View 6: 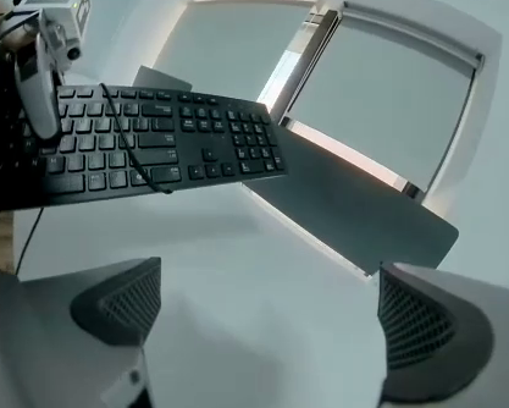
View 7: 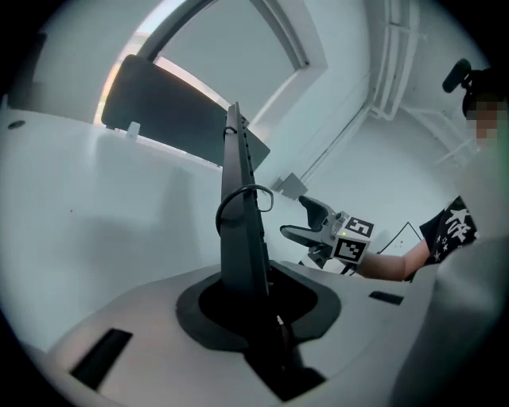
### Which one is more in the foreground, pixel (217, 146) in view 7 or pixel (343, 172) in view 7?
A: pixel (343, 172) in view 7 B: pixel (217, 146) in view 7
B

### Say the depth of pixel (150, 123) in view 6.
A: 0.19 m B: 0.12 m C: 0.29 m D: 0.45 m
A

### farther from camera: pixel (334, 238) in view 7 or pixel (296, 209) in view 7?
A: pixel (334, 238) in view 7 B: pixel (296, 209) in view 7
B

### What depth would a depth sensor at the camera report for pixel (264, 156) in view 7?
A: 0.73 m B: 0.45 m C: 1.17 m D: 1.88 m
A

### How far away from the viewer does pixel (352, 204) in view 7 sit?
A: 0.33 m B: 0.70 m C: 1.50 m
C

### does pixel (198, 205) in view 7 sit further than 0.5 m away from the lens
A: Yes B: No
B

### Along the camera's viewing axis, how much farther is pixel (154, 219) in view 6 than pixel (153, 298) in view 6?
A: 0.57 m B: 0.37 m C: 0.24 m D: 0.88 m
C

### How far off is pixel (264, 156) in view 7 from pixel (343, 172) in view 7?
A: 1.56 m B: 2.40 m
A

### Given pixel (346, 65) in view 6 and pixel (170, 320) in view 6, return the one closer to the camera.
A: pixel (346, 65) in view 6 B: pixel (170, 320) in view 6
B

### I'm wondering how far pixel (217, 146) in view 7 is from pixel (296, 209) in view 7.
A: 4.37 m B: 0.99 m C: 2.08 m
B

